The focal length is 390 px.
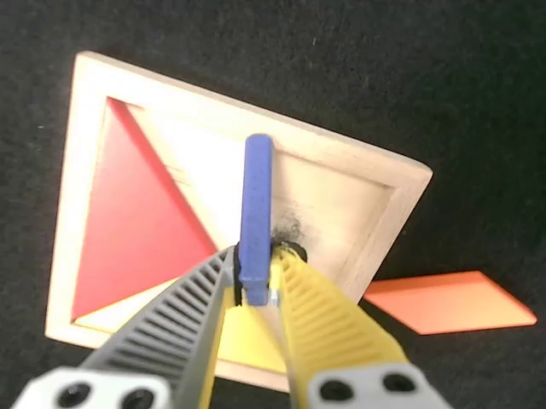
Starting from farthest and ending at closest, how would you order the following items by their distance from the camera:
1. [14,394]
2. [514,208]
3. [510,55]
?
[14,394] > [514,208] > [510,55]

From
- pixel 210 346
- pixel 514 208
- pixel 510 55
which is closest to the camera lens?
pixel 210 346

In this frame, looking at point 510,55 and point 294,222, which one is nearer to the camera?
point 510,55

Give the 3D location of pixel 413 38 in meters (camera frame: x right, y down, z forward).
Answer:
(0.043, -0.046, 0.111)

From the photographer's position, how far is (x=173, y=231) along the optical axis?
14.1cm

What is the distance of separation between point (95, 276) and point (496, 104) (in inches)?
5.99

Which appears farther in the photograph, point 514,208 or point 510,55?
point 514,208

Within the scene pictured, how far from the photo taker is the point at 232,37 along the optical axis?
4.56 inches

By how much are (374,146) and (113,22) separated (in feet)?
0.291

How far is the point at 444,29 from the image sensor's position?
110 mm

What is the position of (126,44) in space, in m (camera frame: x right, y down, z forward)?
(-0.042, -0.047, 0.118)

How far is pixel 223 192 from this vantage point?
0.138m

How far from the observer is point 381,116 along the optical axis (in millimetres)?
122

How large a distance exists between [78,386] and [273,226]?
0.085m

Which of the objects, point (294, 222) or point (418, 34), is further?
point (294, 222)

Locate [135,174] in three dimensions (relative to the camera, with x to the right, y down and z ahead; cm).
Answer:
(-4.3, -0.9, 13.1)

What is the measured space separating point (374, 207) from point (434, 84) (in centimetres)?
4.3

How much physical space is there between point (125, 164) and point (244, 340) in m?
0.090

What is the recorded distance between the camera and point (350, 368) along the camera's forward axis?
0.077m

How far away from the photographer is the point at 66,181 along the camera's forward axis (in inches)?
5.24

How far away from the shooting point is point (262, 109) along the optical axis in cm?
12.4

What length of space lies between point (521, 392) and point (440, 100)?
0.145 metres

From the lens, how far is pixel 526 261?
0.471 feet
